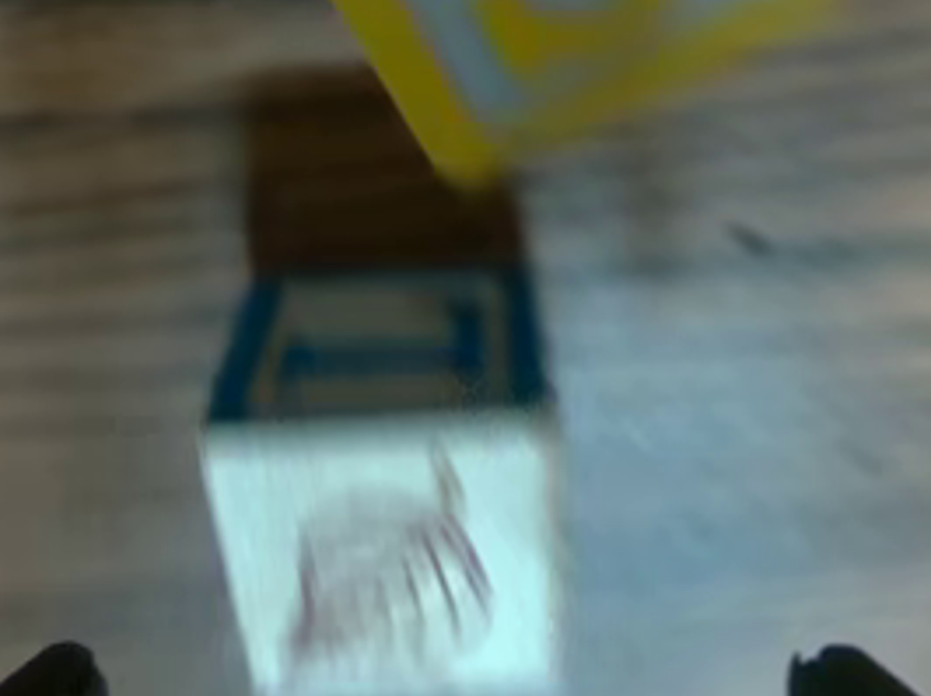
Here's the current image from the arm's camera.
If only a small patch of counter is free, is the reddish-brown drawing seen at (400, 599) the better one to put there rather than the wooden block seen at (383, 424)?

yes

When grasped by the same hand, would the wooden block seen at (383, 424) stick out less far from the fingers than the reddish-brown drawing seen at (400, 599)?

no

